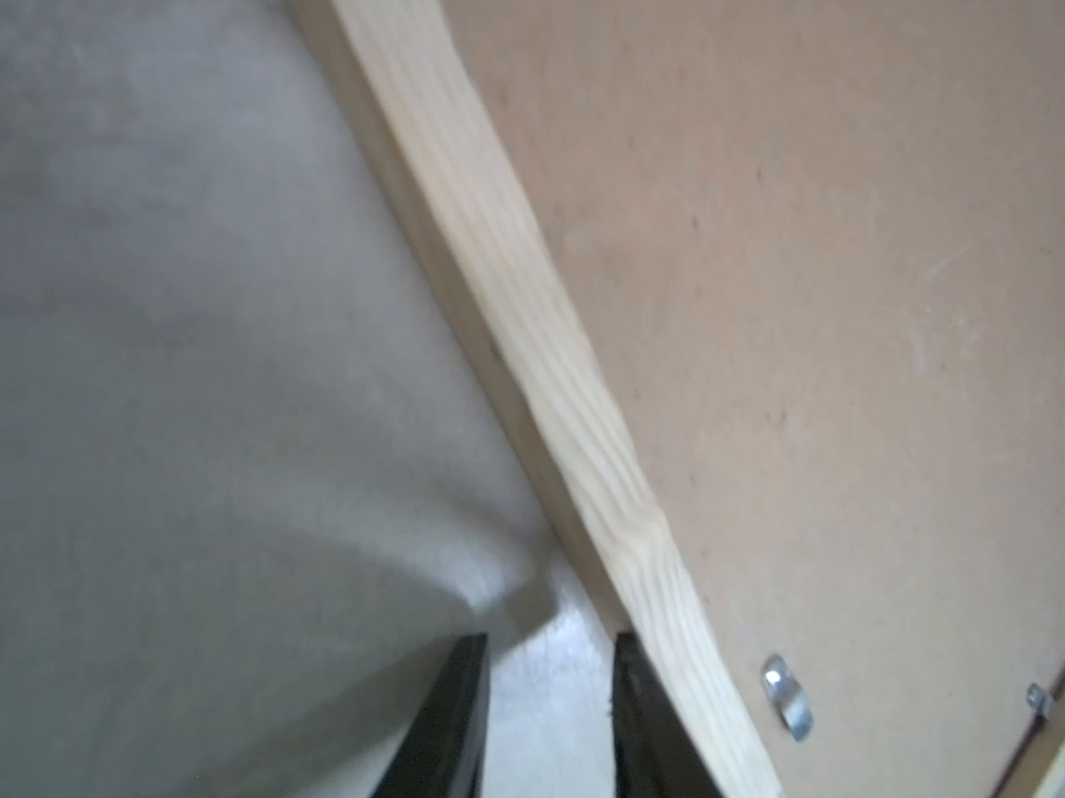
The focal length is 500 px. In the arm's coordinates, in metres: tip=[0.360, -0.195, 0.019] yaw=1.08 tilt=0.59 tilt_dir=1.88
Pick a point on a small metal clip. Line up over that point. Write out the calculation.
Small metal clip: at (780, 684)
Spot straight below the gripper: (526, 641)
Error right in the picture: about 0.067 m
Error up in the picture: about -0.023 m
Picture right, in the arm's axes = (cos(yaw), sin(yaw)) = (cos(1.08), sin(1.08)) = (0.471, 0.882)
Picture up, in the arm's axes = (-sin(yaw), cos(yaw)) = (-0.882, 0.471)
Move = error right * picture right + error up * picture up = 0.067 * (0.471, 0.882) + (-0.023) * (-0.882, 0.471) = (0.052, 0.048) m
New position = tip + move = (0.360, -0.195) + (0.052, 0.048) = (0.412, -0.147) m
Distance to move = sqrt(0.052^2 + 0.048^2) = 0.071 m
Lined up already (within 0.02 m)? 0.071 >= 0.02, so no
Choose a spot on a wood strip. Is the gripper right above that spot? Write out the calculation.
Wood strip: at (611, 526)
Spot straight below the gripper: (526, 641)
Error right in the picture: about 0.013 m
Error up in the picture: about 0.025 m
Picture right, in the arm's axes = (cos(yaw), sin(yaw)) = (cos(1.08), sin(1.08)) = (0.471, 0.882)
Picture up, in the arm's axes = (-sin(yaw), cos(yaw)) = (-0.882, 0.471)
Move = error right * picture right + error up * picture up = 0.013 * (0.471, 0.882) + 0.025 * (-0.882, 0.471) = (-0.016, 0.023) m
New position = tip + move = (0.360, -0.195) + (-0.016, 0.023) = (0.344, -0.172) m
Distance to move = sqrt((-0.016)^2 + 0.023^2) = 0.028 m
Lined up (within 0.02 m)? 0.028 >= 0.02, so no
